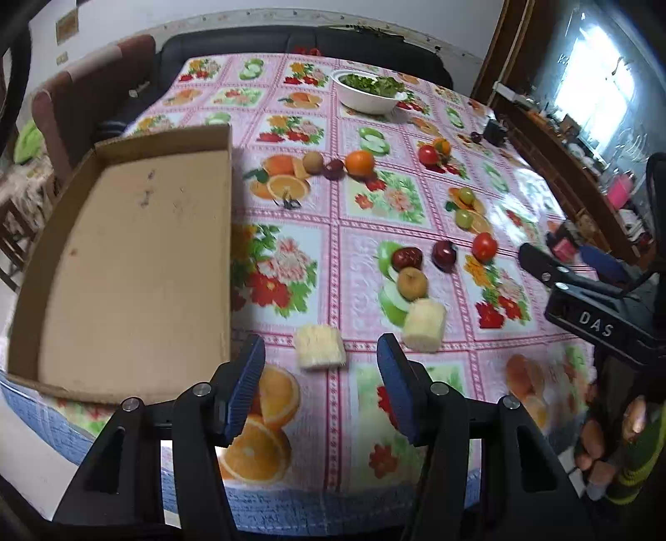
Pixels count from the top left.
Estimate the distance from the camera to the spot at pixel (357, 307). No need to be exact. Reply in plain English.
The estimated depth of the spot at pixel (357, 307) from the camera is 8 inches.
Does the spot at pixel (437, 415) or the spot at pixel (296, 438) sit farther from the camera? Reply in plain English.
Of the spot at pixel (437, 415) and the spot at pixel (296, 438), the one farther from the camera is the spot at pixel (296, 438).
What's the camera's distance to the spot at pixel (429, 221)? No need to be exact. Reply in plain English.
The distance between the lens and the spot at pixel (429, 221) is 11 inches.
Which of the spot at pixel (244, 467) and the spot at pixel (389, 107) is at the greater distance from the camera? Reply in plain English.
Comparing how far the spot at pixel (244, 467) and the spot at pixel (389, 107) are from the camera, the farther is the spot at pixel (389, 107).
